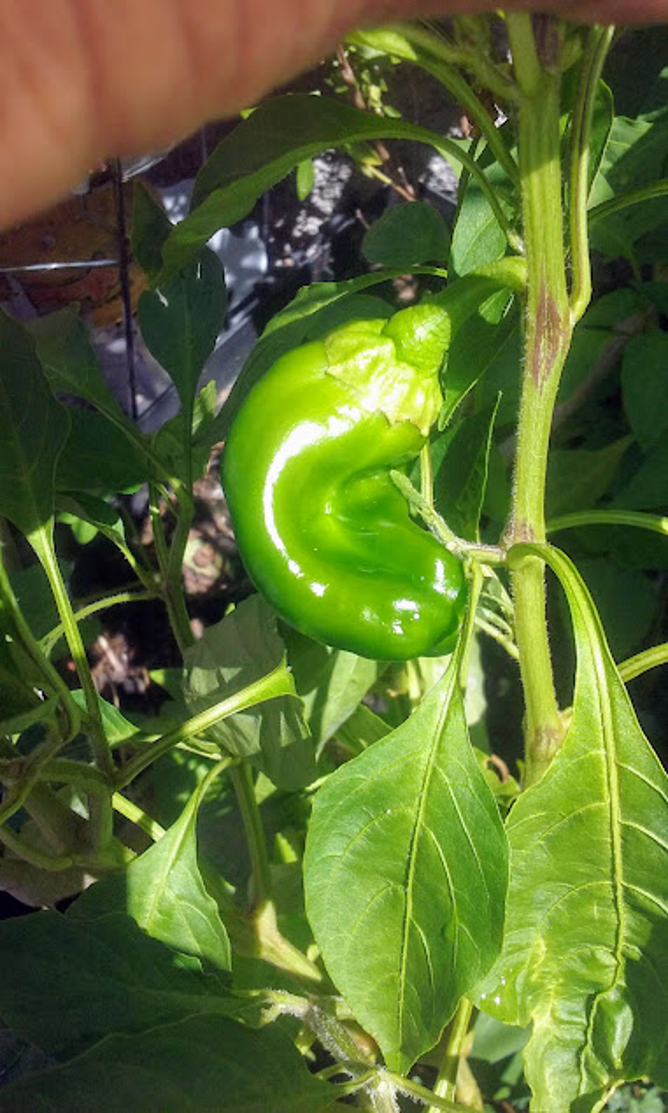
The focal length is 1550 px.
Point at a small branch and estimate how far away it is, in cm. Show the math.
Pixel: (582, 163)
Edges: (575, 318), (593, 27)
Size in the image = sqrt((593 - 575)**2 + (318 - 27)**2) = 292 px
True size ~ 5.8 cm
Depth = focal length * true size / size in the image = 1550 * 5.8 / 292 = 30.8 cm
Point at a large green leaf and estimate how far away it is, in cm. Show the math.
Pixel: (407, 875)
Edges: (393, 1068), (456, 658)
Size in the image = sqrt((456 - 393)**2 + (1068 - 658)**2) = 415 px
True size ~ 9.1 cm
Depth = focal length * true size / size in the image = 1550 * 9.1 / 415 = 34.0 cm
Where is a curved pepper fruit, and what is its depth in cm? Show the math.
Pixel: (349, 488)
Edges: (346, 326), (349, 649)
Size in the image = sqrt((349 - 346)**2 + (649 - 326)**2) = 323 px
True size ~ 7.6 cm
Depth = focal length * true size / size in the image = 1550 * 7.6 / 323 = 36.5 cm
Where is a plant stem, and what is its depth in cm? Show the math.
Pixel: (537, 372)
Edges: (532, 25), (537, 777)
Size in the image = sqrt((537 - 532)**2 + (777 - 25)**2) = 752 px
True size ~ 15.7 cm
Depth = focal length * true size / size in the image = 1550 * 15.7 / 752 = 32.4 cm
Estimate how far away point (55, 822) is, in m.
0.39
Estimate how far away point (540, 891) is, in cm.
34.7
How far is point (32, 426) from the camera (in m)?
0.38
